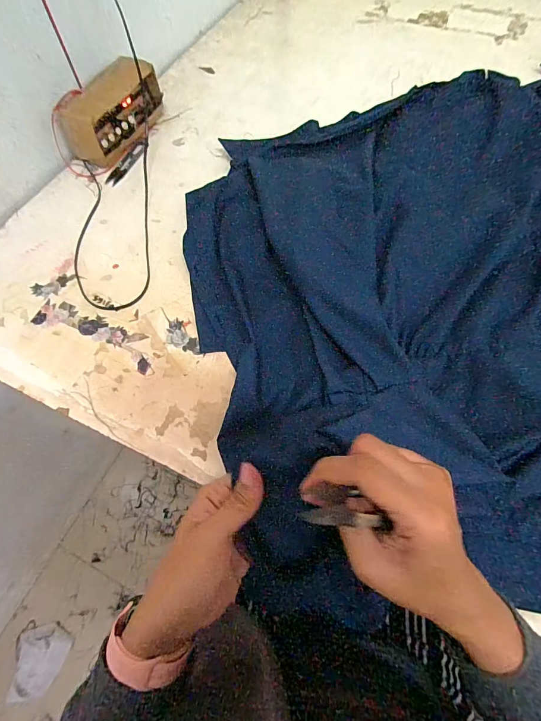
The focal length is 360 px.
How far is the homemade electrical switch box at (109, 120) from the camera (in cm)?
60.8
